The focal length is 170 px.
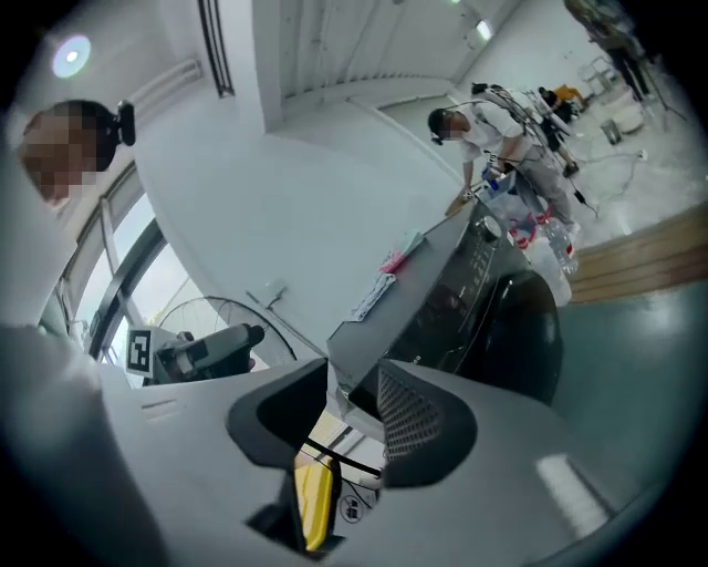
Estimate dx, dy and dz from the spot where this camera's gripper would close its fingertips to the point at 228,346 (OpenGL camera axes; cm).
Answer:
(-12.6, -2.2, -4.2)

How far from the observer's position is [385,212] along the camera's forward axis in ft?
3.84

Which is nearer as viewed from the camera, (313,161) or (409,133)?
(313,161)

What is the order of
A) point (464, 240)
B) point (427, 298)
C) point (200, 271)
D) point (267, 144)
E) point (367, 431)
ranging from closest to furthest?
point (427, 298), point (464, 240), point (367, 431), point (200, 271), point (267, 144)

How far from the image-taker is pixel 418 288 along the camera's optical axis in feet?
1.05

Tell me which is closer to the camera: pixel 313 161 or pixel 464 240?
pixel 464 240

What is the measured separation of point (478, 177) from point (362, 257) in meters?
2.32

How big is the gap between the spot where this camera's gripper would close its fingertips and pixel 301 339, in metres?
0.84

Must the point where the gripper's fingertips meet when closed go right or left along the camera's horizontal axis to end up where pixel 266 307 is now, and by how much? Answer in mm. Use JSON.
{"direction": "left", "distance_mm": 465}

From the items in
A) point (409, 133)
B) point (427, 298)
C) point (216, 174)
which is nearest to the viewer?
point (427, 298)

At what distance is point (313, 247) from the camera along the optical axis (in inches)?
39.75

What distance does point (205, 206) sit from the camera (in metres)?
0.91

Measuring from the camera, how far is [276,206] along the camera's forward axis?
1011 millimetres

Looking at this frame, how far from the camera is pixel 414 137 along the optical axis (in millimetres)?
1423

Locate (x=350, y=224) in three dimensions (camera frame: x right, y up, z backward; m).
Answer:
(-0.010, 0.349, -1.090)

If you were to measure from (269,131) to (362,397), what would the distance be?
74.33 inches

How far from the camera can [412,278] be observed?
0.40 m

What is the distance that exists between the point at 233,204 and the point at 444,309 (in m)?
1.31

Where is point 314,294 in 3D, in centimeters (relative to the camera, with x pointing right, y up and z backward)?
(-21.5, -10.3, -95.6)

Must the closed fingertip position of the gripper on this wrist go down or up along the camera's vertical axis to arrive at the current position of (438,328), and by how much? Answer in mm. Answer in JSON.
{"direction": "down", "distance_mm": 34}

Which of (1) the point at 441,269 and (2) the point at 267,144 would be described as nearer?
(1) the point at 441,269

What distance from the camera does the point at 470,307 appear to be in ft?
0.89

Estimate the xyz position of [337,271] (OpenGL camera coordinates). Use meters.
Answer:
(-0.083, 0.027, -1.010)

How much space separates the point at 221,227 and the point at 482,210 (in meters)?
1.33

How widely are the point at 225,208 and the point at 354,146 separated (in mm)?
1165

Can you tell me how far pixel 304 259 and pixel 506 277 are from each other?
939 millimetres

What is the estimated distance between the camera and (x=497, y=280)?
0.993 feet
